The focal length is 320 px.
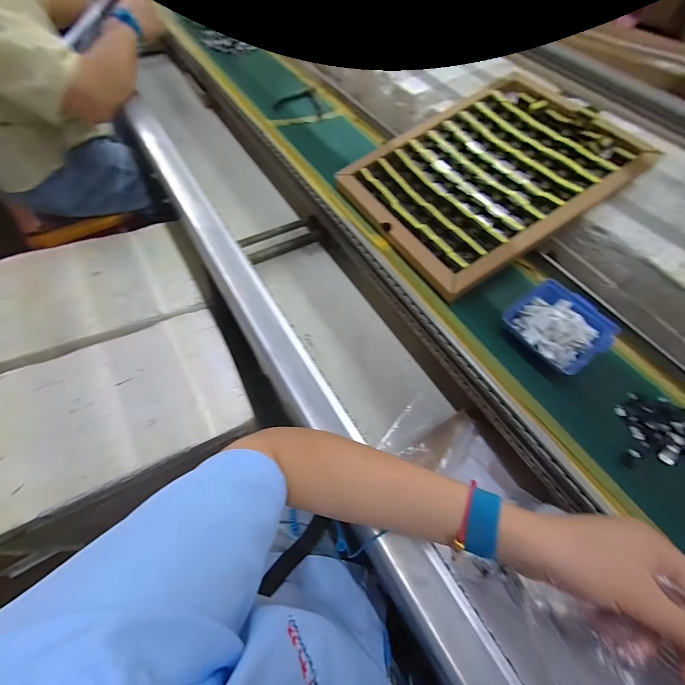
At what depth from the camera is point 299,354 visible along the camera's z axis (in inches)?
15.13

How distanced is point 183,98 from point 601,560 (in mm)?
1263

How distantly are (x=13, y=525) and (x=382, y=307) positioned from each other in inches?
25.90

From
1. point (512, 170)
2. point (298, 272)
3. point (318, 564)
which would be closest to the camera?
point (318, 564)

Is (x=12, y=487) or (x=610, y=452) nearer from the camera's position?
(x=610, y=452)

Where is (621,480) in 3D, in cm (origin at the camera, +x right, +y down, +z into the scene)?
(29.2, 14.4, 33.8)

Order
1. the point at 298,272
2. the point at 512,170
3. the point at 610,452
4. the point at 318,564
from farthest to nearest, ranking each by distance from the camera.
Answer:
the point at 298,272, the point at 512,170, the point at 318,564, the point at 610,452

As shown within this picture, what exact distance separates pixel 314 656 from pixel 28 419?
2.100ft

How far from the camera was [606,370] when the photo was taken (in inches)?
15.49

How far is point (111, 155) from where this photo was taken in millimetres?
847

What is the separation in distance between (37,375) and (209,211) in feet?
1.520

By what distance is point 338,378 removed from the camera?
0.496 metres

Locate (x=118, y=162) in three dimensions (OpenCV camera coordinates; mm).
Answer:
(-593, -475, 854)

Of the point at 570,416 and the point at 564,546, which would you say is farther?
the point at 570,416

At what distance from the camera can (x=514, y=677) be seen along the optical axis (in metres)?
0.256

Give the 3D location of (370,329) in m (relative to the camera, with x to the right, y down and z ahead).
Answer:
(0.046, -0.022, 0.533)

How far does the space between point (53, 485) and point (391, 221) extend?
2.214 ft

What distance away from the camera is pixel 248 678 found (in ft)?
0.423

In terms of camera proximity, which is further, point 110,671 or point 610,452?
point 610,452

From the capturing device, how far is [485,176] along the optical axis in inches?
19.49

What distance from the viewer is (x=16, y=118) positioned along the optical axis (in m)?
0.705

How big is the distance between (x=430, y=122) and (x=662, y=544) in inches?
24.06

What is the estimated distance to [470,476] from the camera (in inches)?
17.00
